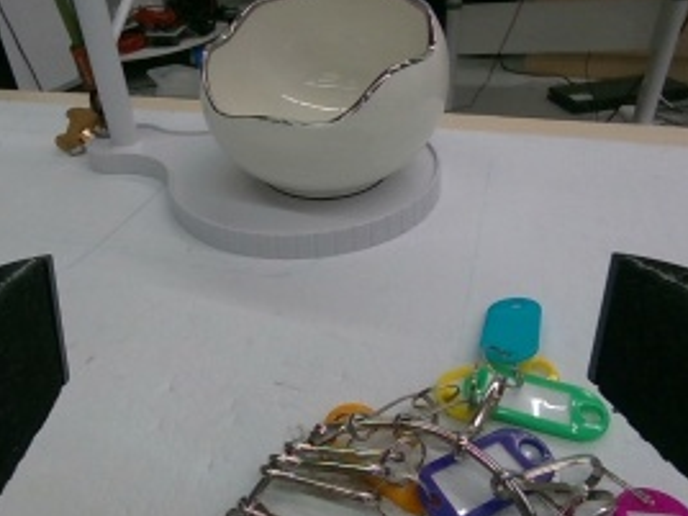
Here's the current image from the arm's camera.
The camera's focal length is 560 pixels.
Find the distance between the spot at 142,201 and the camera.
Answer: I'd say 34.6 centimeters.
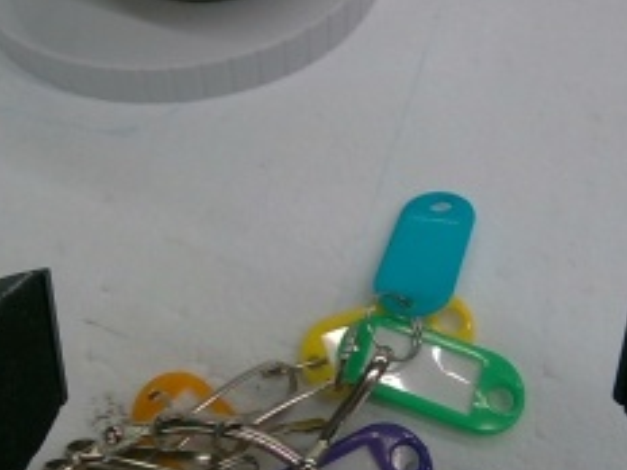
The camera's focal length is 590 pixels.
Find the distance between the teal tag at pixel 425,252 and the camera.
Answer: I'd say 16.4 centimeters.
